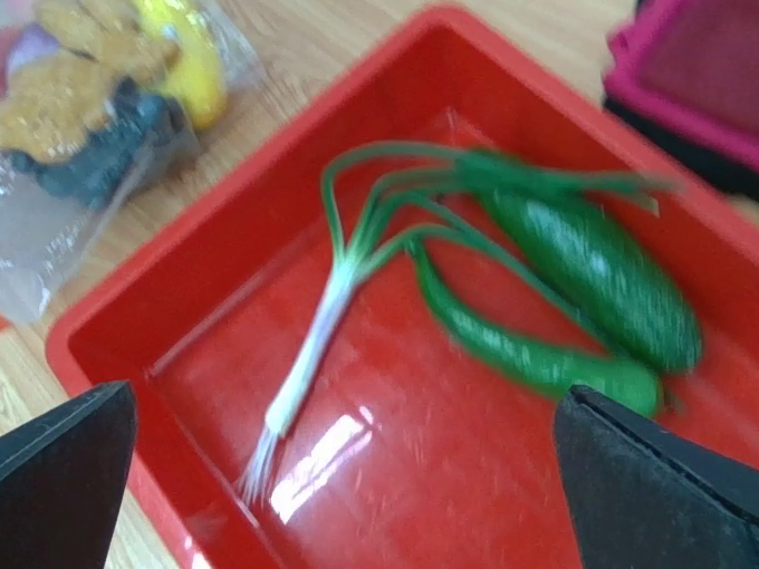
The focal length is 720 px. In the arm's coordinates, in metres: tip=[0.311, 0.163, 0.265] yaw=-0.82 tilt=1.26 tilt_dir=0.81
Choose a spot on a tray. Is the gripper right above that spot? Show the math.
Tray: at (342, 404)
Where the gripper would land: (438, 519)
Error right in the image: about -0.051 m
Error up in the image: about 0.064 m
Image right, in the arm's axes = (cos(yaw), sin(yaw)) = (cos(-0.82), sin(-0.82)) = (0.682, -0.731)
Image up, in the arm's axes = (-sin(yaw), cos(yaw)) = (0.731, 0.682)
Move = error right * image right + error up * image up = -0.051 * (0.682, -0.731) + 0.064 * (0.731, 0.682) = (0.012, 0.081) m
Goal = tip + move = (0.311, 0.163) + (0.012, 0.081) = (0.323, 0.244) m
Distance to move = sqrt(0.012^2 + 0.081^2) = 0.082 m
Lined up (within 0.02 m)? 0.082 >= 0.02, so no
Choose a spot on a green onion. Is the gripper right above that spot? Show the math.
Green onion: at (325, 337)
Where the gripper would land: (438, 519)
Error right in the image: about -0.059 m
Error up in the image: about 0.101 m
Image right, in the arm's axes = (cos(yaw), sin(yaw)) = (cos(-0.82), sin(-0.82)) = (0.682, -0.731)
Image up, in the arm's axes = (-sin(yaw), cos(yaw)) = (0.731, 0.682)
Move = error right * image right + error up * image up = -0.059 * (0.682, -0.731) + 0.101 * (0.731, 0.682) = (0.034, 0.112) m
Goal = tip + move = (0.311, 0.163) + (0.034, 0.112) = (0.345, 0.275) m
Distance to move = sqrt(0.034^2 + 0.112^2) = 0.117 m
Lined up (within 0.02 m)? 0.117 >= 0.02, so no
